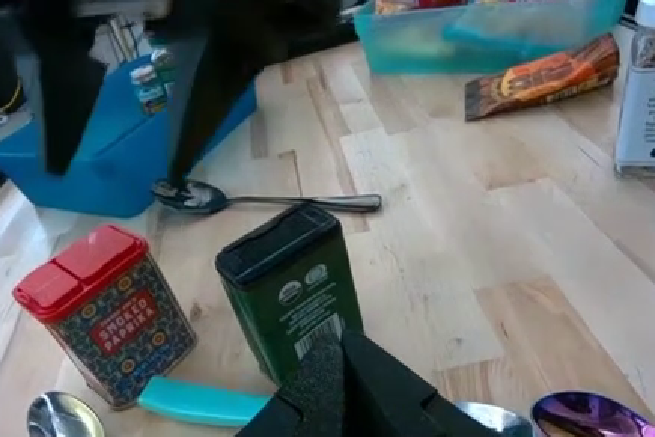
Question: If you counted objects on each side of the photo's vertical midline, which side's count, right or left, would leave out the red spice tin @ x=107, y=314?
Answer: Right

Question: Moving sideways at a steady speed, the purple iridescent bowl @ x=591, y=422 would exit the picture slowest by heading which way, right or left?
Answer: Left

